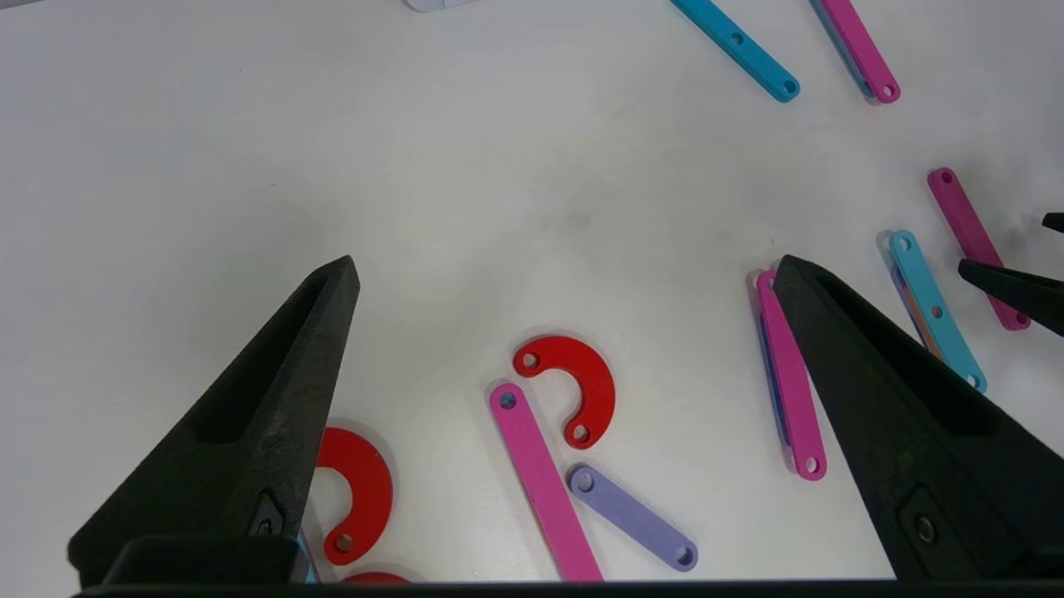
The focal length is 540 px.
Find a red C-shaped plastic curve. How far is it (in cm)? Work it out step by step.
Pixel: (349, 455)
Opposite edges: (350, 431), (361, 556)
Apparent size = sqrt((361 - 350)^2 + (556 - 431)^2) = 125 px
True size ≈ 6.2 cm
Distance from the camera = focal length * true size / apparent size = 540 * 6.2 / 125 = 26.8 cm
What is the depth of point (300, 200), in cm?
30.9
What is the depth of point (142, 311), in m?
0.282
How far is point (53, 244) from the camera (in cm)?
28.2
